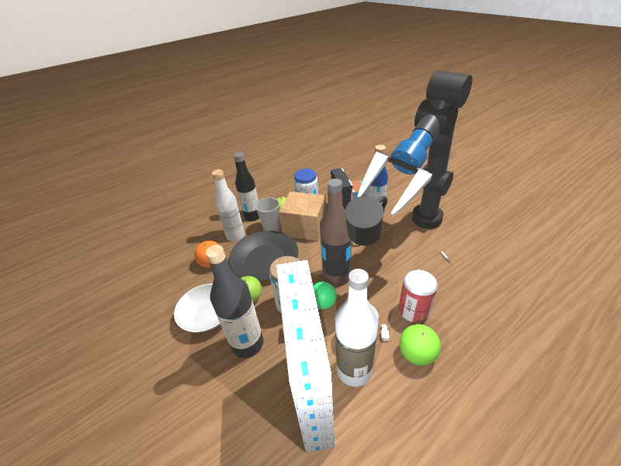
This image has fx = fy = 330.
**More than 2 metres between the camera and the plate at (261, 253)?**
no

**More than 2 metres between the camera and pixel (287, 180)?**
no

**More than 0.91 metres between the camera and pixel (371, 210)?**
no

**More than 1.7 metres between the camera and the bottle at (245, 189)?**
no

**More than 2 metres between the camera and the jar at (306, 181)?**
no

